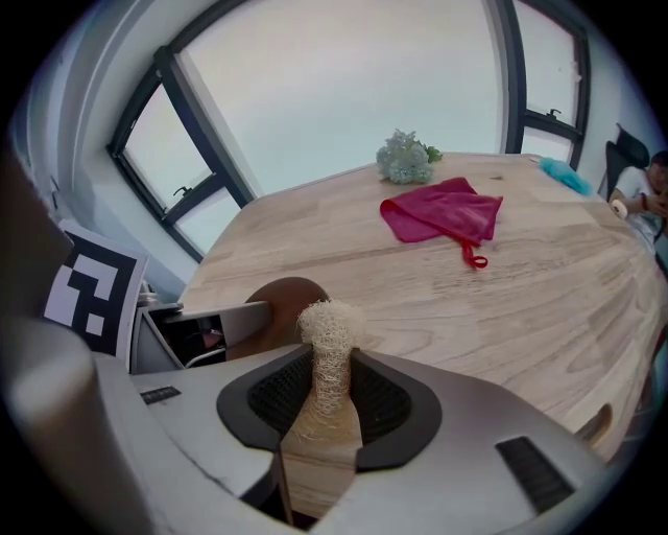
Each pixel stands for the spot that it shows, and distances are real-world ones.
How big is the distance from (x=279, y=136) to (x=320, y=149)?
0.739 feet

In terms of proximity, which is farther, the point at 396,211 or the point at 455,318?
the point at 396,211

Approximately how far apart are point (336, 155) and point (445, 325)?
33.94 inches

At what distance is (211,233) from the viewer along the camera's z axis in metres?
1.054

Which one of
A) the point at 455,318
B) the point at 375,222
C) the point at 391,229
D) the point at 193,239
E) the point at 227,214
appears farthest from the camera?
the point at 193,239

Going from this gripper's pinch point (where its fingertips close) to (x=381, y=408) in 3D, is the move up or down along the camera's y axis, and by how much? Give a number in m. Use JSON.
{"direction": "down", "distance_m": 0.018}

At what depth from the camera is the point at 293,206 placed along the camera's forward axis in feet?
1.316

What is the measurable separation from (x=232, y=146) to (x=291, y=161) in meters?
0.360

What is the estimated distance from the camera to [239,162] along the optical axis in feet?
2.388

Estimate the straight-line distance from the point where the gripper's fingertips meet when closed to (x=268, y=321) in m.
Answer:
0.071

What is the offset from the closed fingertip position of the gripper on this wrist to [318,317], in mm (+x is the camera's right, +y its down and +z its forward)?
(-4, -17, 2)

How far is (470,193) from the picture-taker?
203 mm

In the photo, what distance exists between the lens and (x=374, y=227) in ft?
0.807

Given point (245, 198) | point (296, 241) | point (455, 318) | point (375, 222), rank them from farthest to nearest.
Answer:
point (245, 198)
point (296, 241)
point (375, 222)
point (455, 318)

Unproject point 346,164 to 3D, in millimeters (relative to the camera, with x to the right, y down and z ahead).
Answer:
(64, -539, 744)

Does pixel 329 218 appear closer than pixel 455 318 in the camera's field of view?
No

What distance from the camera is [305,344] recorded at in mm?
102

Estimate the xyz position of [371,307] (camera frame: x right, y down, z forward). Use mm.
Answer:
(40, 44, 164)

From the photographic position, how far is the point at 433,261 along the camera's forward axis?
0.570 ft

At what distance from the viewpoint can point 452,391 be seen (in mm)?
44

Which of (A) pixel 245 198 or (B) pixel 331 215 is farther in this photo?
(A) pixel 245 198

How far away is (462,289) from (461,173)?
328 mm

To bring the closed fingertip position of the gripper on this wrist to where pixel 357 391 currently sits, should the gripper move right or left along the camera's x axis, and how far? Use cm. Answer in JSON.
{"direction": "right", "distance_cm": 2.2}

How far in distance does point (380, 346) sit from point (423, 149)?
1.128ft

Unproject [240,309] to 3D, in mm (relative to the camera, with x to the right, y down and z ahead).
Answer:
(-77, 36, 117)

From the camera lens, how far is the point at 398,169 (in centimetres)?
29.1

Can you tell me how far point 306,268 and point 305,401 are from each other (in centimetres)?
17.2
